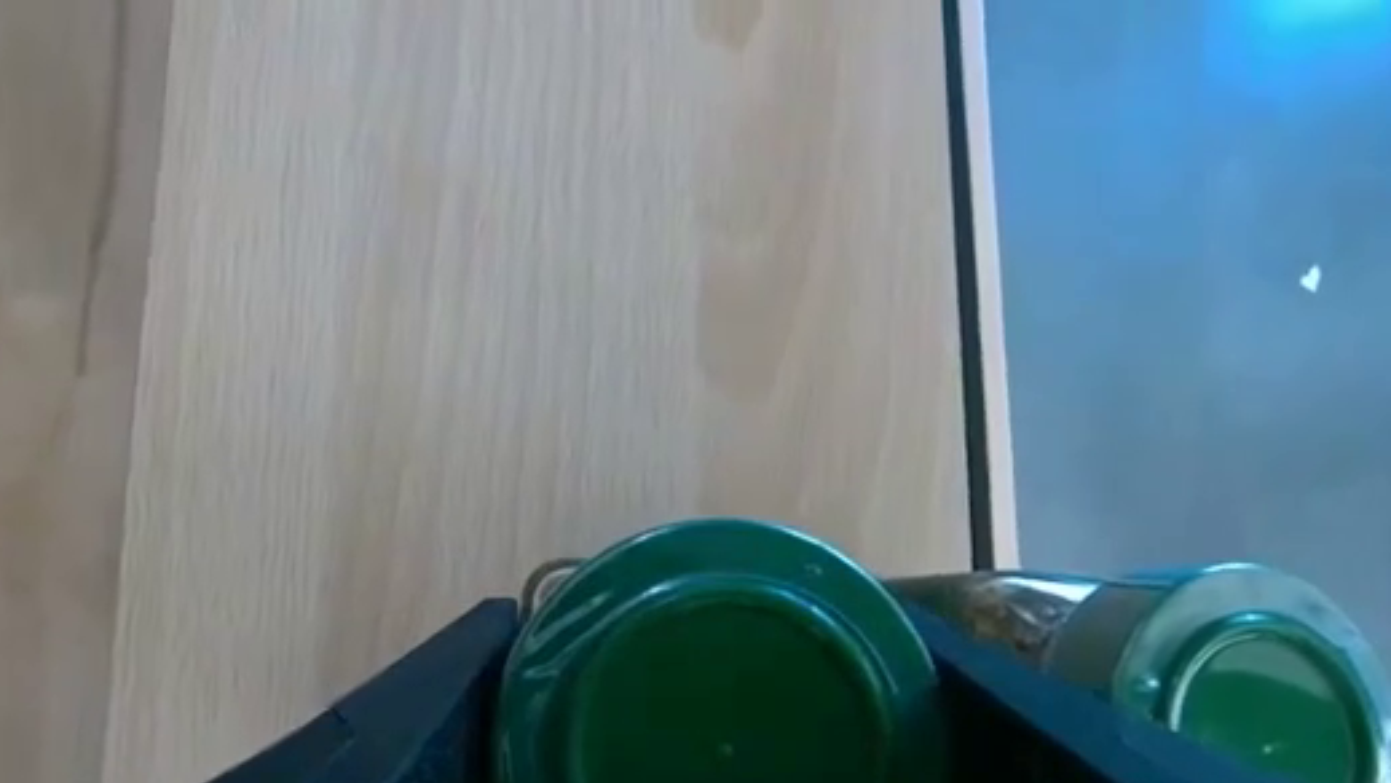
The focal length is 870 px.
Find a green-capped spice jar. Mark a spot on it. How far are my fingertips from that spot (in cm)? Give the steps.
Where the fingertips would meet: pixel (703, 633), depth ~ 10.9 cm
Green-capped spice jar: pixel (724, 765), depth ~ 8.0 cm
Forward = object depth - fingertip depth = 8.0 - 10.9 = -2.9 cm
Right of the fingertips ~ -0.1 cm
Down from the fingertips ~ 0.7 cm
Straight-line distance = sqrt(forward**2 + right**2 + down**2) = sqrt((-2.9)**2 + (-0.1)**2 + 0.7**2) = 3.0 cm
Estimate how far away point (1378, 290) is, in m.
1.157
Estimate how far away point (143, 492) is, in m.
0.181
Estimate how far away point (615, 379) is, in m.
0.204
